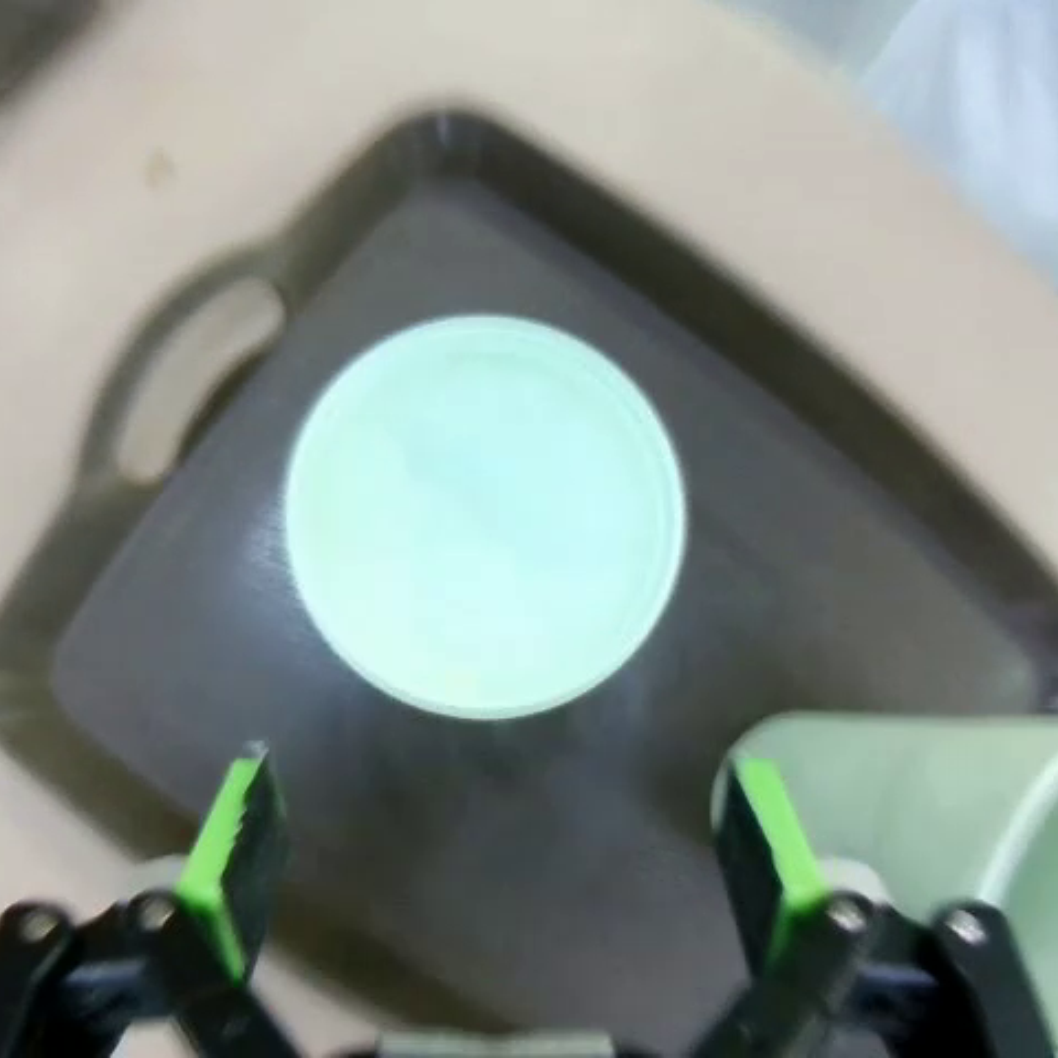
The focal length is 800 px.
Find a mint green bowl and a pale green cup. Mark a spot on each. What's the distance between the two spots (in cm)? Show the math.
Mint green bowl: pixel (486, 512), depth ≈ 24.6 cm
Pale green cup: pixel (1010, 860), depth ≈ 11.7 cm
Offset in the image plane ≈ 11.8 cm
Depth offset = 24.6 − 11.7 = 12.9 cm
Distance = √(offset in the image plane² + depth offset²) = √(11.8² + 12.9²) = 17.5 cm
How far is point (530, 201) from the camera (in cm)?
27.9
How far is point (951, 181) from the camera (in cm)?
31.2
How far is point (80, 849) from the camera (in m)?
0.252
